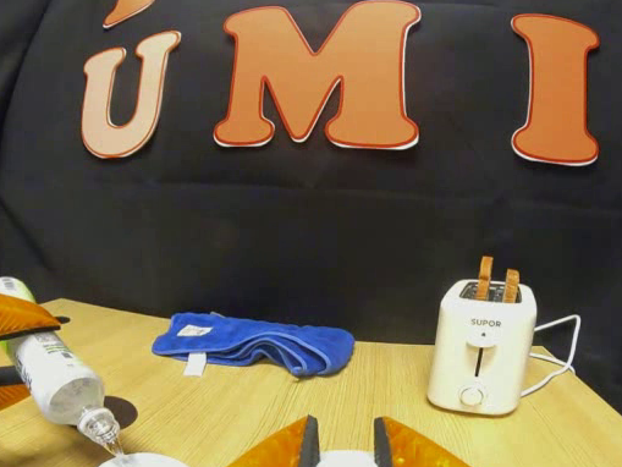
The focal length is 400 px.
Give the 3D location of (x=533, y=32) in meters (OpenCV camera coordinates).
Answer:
(0.351, -0.379, 0.478)

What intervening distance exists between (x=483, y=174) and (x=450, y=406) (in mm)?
390

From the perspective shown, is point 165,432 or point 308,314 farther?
point 308,314

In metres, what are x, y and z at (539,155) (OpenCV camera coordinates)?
(0.348, -0.140, 0.514)

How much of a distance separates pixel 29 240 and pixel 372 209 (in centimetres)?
91.7

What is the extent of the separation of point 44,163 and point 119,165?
0.979 ft

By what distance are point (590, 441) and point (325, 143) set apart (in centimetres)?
62.6

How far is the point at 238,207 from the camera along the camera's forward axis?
703 mm

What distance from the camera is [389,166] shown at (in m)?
0.608

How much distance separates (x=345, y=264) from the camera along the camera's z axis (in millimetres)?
662

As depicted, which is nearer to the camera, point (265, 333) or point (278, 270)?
point (265, 333)

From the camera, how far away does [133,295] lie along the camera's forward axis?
796mm

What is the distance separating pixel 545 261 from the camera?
546mm

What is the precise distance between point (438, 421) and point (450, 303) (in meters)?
0.167

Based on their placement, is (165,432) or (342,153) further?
(342,153)

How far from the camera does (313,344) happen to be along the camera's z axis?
1.905 ft

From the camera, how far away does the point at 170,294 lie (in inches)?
30.44

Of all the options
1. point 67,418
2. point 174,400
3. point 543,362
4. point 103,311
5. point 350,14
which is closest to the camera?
point 67,418

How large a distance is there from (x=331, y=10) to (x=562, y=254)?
62.4cm

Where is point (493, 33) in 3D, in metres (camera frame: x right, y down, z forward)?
(0.287, -0.375, 0.507)

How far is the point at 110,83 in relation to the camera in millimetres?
757

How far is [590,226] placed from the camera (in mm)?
501

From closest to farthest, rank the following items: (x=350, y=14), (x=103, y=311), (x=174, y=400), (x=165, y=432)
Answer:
1. (x=165, y=432)
2. (x=174, y=400)
3. (x=350, y=14)
4. (x=103, y=311)
